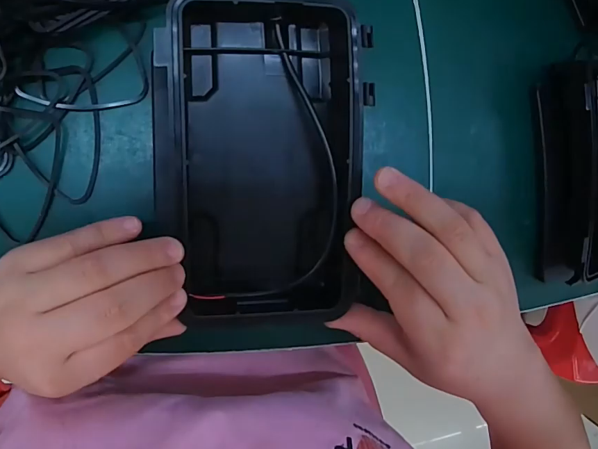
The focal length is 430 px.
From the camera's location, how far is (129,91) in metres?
0.24

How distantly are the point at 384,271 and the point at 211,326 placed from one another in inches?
3.84

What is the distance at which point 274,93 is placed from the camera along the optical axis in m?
0.24

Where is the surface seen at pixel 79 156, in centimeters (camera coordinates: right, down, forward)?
(-13.3, -4.3, 23.3)

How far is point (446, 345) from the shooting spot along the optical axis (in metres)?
0.20

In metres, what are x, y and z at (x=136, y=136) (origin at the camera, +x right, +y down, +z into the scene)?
(-0.098, -0.055, 0.242)

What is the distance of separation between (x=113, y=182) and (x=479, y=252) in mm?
215

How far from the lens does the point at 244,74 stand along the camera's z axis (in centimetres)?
22.9

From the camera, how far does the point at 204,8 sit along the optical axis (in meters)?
0.21

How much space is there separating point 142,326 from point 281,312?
8.1 centimetres

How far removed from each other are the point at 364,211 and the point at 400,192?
2.2 cm

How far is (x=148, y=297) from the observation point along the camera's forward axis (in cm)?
17.9

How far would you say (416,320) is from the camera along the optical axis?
205 millimetres

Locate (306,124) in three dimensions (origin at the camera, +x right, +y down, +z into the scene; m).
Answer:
(0.006, -0.059, 0.249)

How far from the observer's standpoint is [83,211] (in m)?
0.24

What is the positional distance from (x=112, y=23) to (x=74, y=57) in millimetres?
33

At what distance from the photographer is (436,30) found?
11.53 inches
